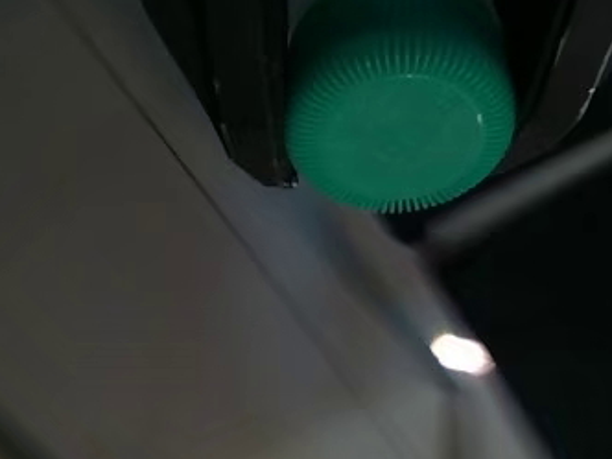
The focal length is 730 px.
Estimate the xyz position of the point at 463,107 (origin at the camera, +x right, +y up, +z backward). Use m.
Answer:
(0.017, 0.013, -0.077)

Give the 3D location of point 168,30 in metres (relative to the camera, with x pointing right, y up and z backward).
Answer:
(-0.015, 0.021, -0.080)

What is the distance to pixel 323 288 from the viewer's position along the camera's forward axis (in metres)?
0.88

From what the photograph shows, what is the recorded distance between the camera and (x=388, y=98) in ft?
0.25

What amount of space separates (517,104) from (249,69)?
0.098 feet

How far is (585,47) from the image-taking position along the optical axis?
2.98 inches

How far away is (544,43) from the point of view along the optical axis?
75 millimetres

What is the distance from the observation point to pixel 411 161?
83 mm

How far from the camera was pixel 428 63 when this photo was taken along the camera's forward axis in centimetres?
7.3

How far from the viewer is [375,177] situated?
0.278ft

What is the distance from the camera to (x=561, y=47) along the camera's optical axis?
0.07 metres

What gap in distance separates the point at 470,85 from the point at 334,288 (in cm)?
80.5

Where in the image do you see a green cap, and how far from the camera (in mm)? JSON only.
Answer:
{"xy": [400, 91], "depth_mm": 75}
